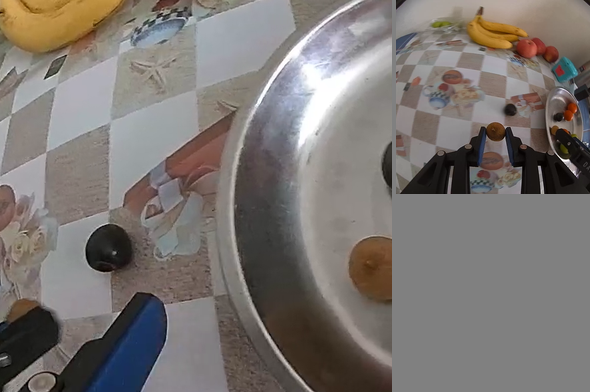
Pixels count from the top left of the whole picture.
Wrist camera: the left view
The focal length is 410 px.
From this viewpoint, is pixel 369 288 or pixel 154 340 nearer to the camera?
pixel 154 340

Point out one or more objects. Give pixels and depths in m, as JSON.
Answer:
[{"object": "steel plate", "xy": [300, 99], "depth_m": 0.190}, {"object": "brown fruit", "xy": [382, 269], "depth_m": 0.139}]

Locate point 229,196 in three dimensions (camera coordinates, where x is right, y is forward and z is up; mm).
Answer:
(14, 171, 0)

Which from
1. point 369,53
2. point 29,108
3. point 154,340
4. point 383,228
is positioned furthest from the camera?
point 29,108

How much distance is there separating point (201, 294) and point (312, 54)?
0.423 feet

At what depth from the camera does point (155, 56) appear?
27.6cm

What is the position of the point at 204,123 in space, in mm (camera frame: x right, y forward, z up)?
(4, 232, 41)

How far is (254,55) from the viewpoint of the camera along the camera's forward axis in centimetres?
23.3

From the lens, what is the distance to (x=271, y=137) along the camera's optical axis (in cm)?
18.4

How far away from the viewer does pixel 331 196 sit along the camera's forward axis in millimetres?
181

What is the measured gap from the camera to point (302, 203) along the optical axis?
0.607ft

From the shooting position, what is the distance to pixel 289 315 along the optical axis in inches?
6.02

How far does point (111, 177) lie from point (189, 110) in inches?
2.52

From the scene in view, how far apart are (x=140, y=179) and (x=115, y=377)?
0.539 ft

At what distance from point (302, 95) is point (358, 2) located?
56 mm

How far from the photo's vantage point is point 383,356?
146mm

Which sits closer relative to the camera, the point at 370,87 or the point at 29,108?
the point at 370,87

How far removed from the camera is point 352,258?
0.15 meters
